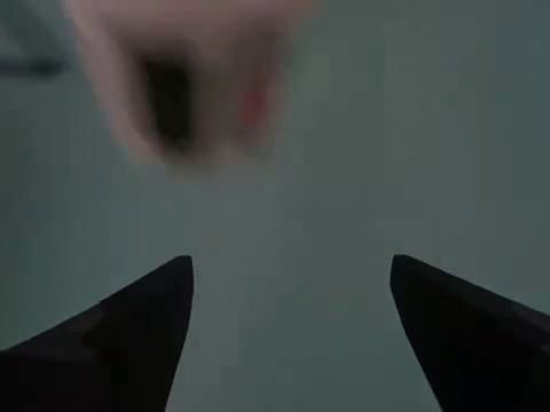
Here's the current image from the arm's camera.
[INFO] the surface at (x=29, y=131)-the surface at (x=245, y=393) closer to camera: The surface at (x=245, y=393)
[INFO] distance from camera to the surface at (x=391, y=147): 26.5cm
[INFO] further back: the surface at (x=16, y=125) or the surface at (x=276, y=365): The surface at (x=16, y=125)
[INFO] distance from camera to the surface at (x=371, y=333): 22.7cm
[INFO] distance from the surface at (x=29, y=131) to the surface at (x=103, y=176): 8.3cm
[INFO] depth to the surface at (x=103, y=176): 27.5cm
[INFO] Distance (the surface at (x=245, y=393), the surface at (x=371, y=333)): 8.4cm
